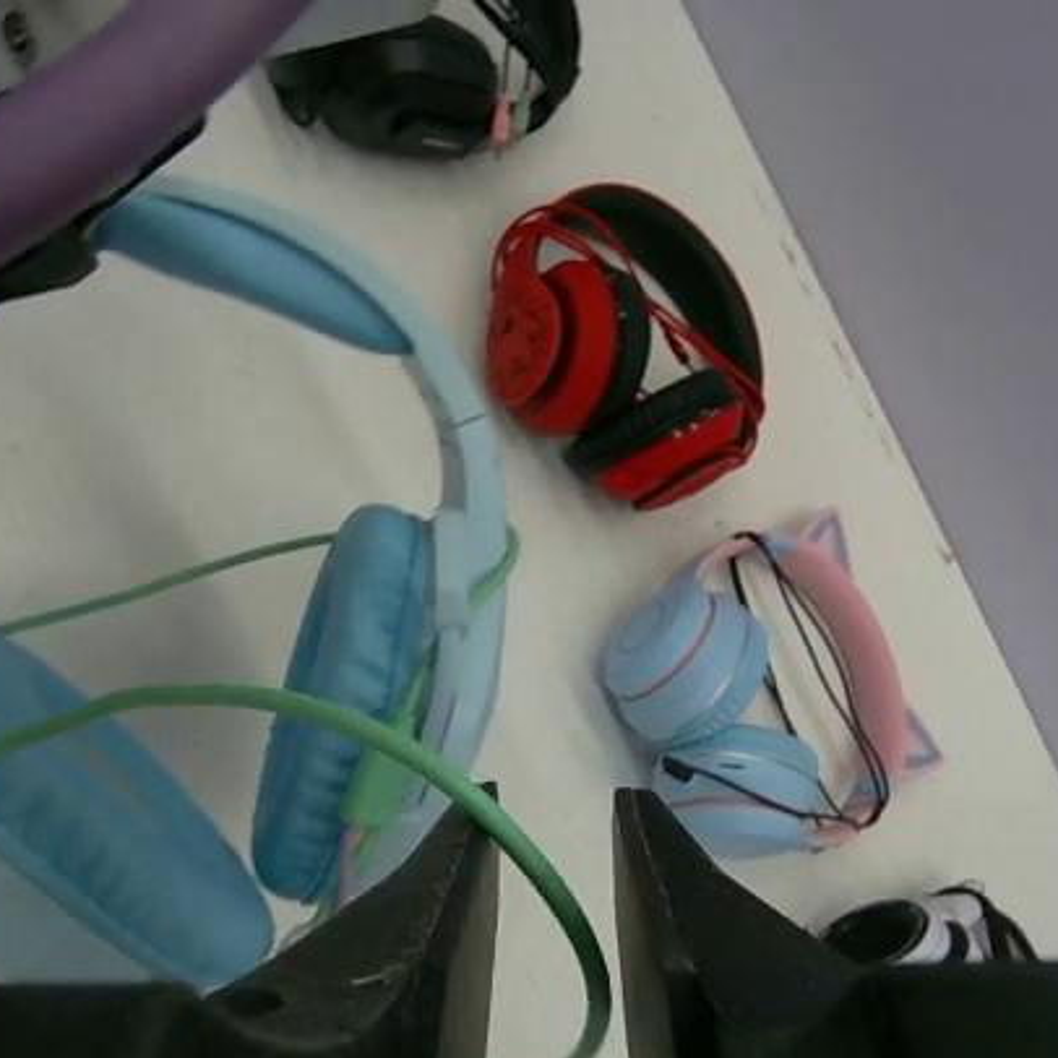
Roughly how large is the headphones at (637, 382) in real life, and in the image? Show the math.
Physical size ~ 16.7 cm
Endpoints: (550, 206), (692, 491)
Size in the image = sqrt((692 - 550)**2 + (491 - 206)**2) = 318 px
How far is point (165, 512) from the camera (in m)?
0.44
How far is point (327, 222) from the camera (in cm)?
50.6
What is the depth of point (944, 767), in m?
0.66
